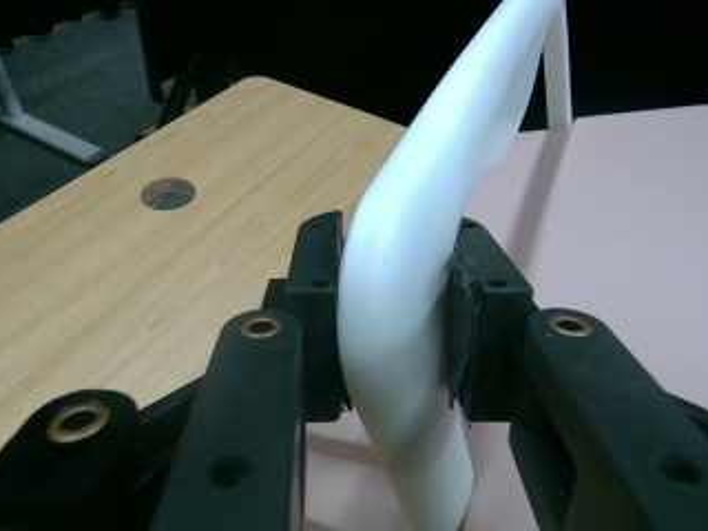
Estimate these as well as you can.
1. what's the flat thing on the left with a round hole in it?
it's a table top with a light wood grain look.
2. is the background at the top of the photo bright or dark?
it's very dark, almost black in places.
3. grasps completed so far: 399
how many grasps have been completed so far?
399 grasps
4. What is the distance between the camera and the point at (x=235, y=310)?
approximately 37.0 cm
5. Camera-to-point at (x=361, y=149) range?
approximately 53.6 cm
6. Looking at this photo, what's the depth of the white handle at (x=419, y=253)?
approximately 8.7 cm
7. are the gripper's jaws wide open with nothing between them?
no, they're holding something
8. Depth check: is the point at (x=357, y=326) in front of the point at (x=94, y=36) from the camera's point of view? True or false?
true
